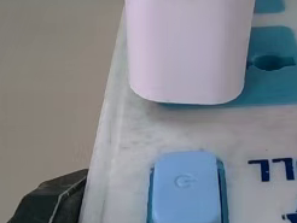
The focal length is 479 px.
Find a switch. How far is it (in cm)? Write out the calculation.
Pixel: (186, 200)
Endpoints: (151, 200), (219, 197)
Apparent size = sqrt((219 - 151)**2 + (200 - 197)**2) = 68 px
Physical size ~ 1.0 cm
Depth = focal length * physical size / apparent size = 479 * 1.0 / 68 = 7.0 cm
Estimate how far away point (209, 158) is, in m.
0.08
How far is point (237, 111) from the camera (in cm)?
9.2
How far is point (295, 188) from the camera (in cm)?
7.7
